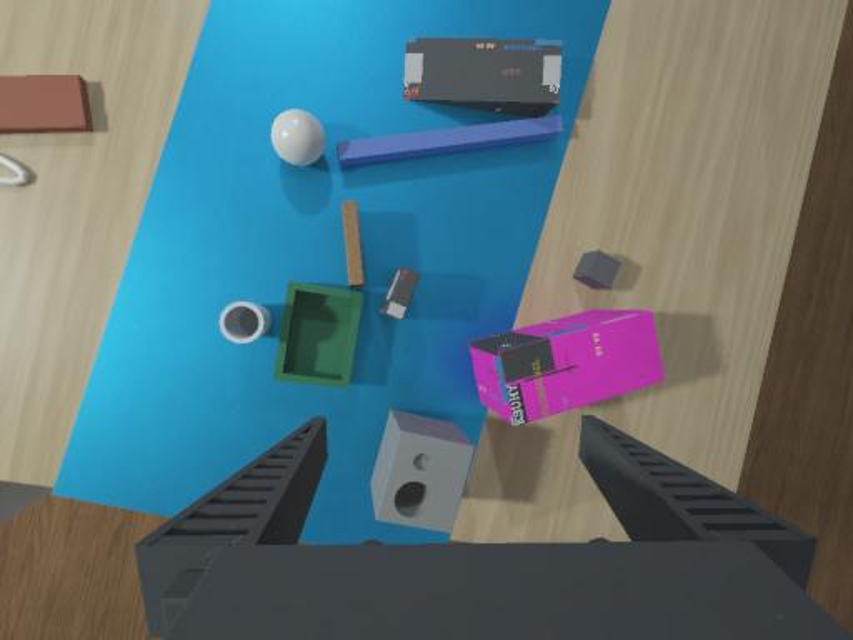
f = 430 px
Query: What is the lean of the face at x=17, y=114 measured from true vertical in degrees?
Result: ~90 deg.
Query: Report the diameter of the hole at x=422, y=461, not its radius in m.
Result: ~0.014 m.
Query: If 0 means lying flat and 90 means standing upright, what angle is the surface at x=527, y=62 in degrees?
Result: ~14 deg.
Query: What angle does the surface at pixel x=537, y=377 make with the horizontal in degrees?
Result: ~0 deg.
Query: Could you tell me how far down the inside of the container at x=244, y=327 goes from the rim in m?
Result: ~0.040 m.
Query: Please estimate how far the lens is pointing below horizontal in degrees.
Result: ~79 deg.
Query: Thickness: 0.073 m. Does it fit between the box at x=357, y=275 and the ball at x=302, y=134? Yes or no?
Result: No.
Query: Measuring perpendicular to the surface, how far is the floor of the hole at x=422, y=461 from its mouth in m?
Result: ~0.004 m.
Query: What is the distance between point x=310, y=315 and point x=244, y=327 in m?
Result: ~0.056 m.
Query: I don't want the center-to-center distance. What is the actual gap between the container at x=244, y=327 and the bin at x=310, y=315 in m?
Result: ~0.010 m.
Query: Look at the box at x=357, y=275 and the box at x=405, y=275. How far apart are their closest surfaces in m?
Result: ~0.024 m.
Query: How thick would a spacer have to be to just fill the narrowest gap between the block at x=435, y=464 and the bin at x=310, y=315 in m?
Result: ~0.046 m.
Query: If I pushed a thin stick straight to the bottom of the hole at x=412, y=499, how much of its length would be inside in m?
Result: ~0.027 m.
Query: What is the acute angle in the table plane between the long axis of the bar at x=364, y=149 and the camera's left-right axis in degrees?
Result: ~11 deg.
